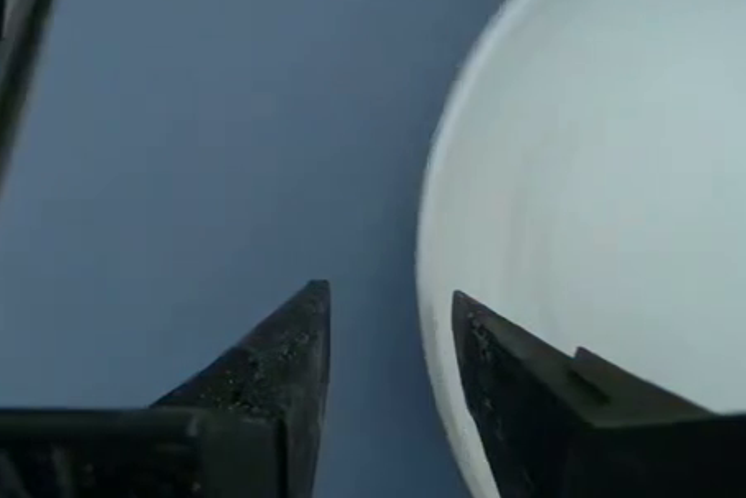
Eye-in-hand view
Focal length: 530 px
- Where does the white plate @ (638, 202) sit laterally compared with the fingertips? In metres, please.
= 0.07 to the right
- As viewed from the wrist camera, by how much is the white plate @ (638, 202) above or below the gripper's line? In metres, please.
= 0.01 up
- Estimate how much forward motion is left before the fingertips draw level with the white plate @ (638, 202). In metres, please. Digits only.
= 0.03
